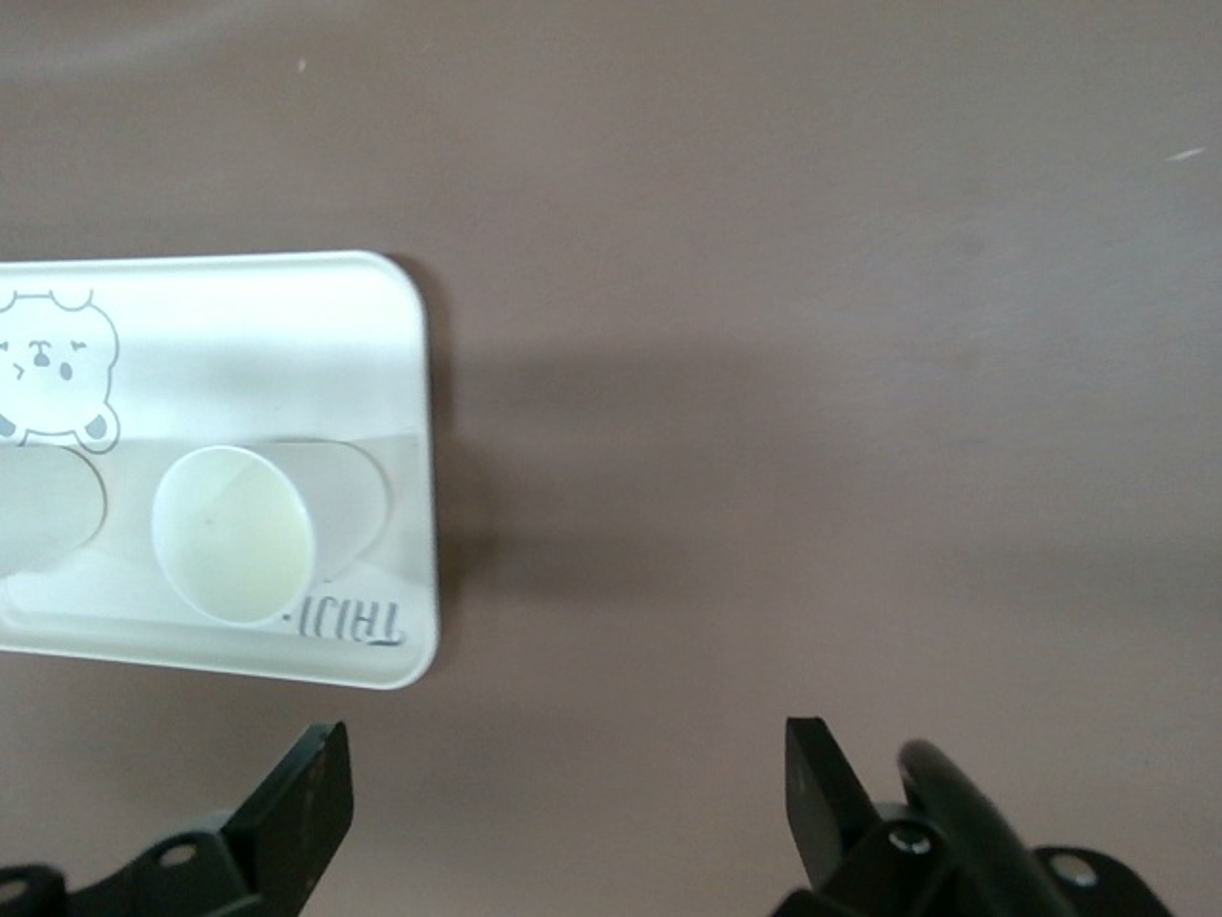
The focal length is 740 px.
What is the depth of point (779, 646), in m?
0.346
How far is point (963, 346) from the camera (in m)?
0.310
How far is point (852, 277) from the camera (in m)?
0.315
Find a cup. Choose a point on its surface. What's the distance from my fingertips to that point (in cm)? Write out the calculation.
Where the fingertips would meet: at (566, 730), depth ≈ 16.4 cm
Cup: at (260, 524), depth ≈ 31.3 cm
Forward = object depth - fingertip depth = 31.3 - 16.4 = 14.9 cm
Right of the fingertips ≈ -14.0 cm
Down from the fingertips ≈ -3.3 cm
Distance = sqrt(forward^2 + right^2 + down^2) = sqrt(14.9^2 + (-14.0)^2 + (-3.3)^2) = 20.7 cm
